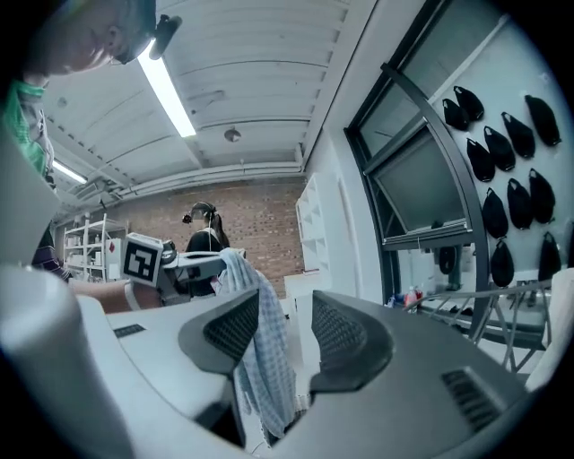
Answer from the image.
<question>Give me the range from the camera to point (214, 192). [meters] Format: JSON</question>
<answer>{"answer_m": 2.378}</answer>
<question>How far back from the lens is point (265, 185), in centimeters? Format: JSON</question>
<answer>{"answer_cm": 250.3}</answer>
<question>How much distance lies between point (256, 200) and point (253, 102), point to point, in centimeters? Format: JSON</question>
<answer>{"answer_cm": 154.2}</answer>
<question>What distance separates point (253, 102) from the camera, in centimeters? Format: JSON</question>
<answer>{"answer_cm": 133.2}</answer>
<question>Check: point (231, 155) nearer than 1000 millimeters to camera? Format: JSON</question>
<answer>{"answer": false}</answer>
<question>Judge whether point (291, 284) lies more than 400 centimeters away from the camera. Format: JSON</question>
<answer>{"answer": false}</answer>
